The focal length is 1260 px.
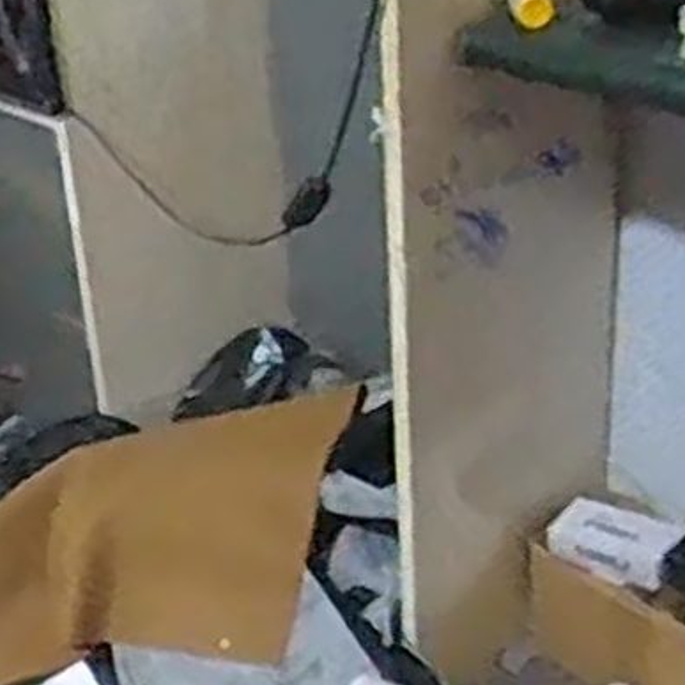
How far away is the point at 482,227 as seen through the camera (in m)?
1.082

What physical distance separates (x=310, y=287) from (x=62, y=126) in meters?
0.355

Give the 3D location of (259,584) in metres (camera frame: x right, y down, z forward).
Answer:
(-0.082, 0.244, 1.283)

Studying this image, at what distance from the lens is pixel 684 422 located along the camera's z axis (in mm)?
1271

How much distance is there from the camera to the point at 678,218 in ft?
3.739

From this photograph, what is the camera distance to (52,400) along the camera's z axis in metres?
1.526

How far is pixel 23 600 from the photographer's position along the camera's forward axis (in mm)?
1269

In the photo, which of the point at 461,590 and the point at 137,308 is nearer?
the point at 461,590

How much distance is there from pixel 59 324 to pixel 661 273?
690 millimetres

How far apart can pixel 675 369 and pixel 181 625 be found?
0.560 m

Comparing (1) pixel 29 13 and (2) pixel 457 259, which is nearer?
(2) pixel 457 259

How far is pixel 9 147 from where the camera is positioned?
4.681 ft

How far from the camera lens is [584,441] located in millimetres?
1285

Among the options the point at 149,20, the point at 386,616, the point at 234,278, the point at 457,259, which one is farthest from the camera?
the point at 234,278

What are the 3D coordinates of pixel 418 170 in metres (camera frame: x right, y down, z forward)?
(0.070, -0.158, 1.151)

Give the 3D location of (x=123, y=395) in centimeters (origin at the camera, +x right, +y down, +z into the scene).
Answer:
(-25.1, 6.1, 147.6)

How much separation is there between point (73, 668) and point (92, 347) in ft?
1.213

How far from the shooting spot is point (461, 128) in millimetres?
1111

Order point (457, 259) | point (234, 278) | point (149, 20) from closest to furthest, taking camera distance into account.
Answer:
point (457, 259) → point (149, 20) → point (234, 278)

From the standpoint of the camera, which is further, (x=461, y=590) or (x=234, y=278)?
(x=234, y=278)

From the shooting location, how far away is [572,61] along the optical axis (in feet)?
3.290

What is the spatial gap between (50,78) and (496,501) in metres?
0.629

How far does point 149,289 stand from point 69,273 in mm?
88
